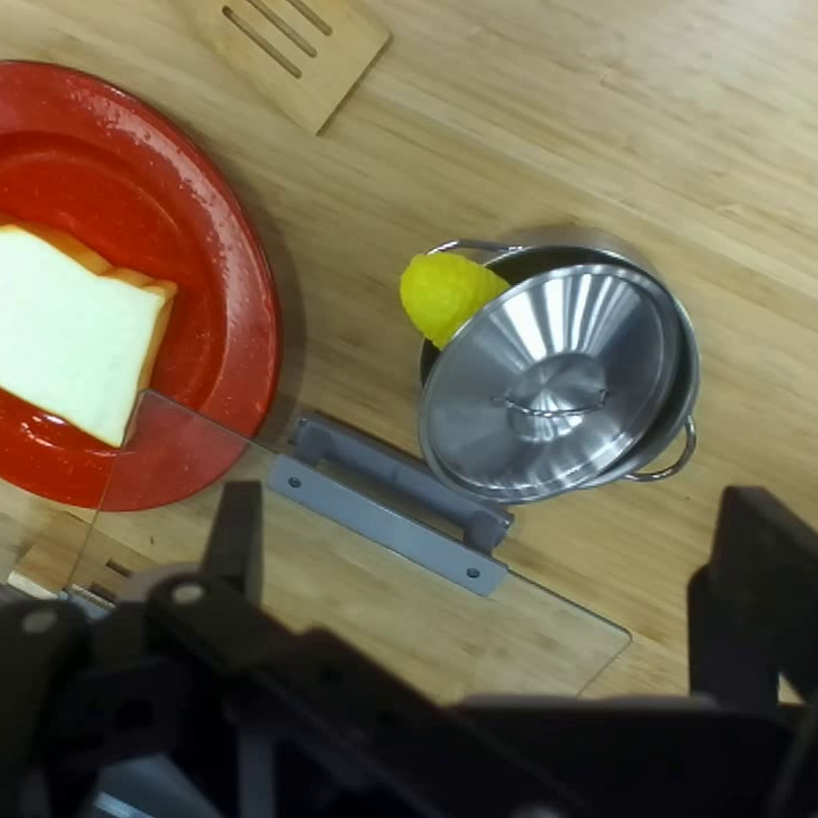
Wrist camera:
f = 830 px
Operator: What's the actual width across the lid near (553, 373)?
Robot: 123 mm
